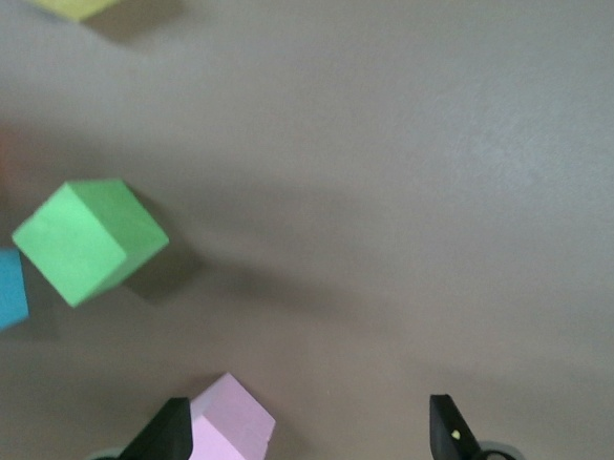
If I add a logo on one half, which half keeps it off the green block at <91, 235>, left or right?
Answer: Right.
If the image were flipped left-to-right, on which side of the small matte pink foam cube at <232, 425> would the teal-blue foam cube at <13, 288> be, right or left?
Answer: Right.
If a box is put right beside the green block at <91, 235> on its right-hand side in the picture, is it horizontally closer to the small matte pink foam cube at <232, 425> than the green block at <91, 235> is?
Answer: Yes.
